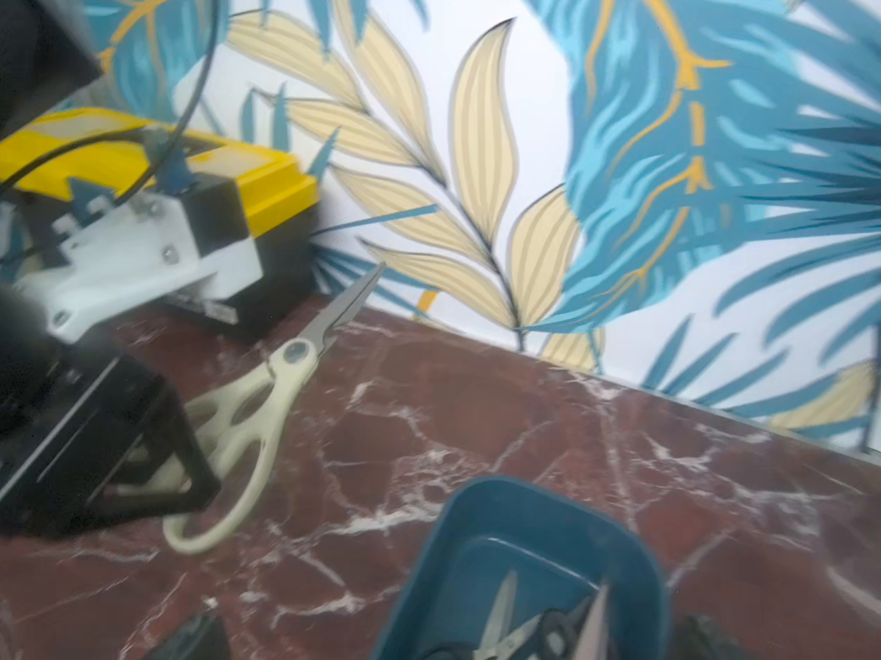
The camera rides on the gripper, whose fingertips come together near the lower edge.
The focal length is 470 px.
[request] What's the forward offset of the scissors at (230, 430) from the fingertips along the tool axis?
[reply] 15.3 centimetres from the fingertips.
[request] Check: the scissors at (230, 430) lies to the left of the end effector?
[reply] Yes
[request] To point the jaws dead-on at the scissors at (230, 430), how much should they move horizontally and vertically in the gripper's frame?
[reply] It's 11.9 centimetres left and 5.5 centimetres down.
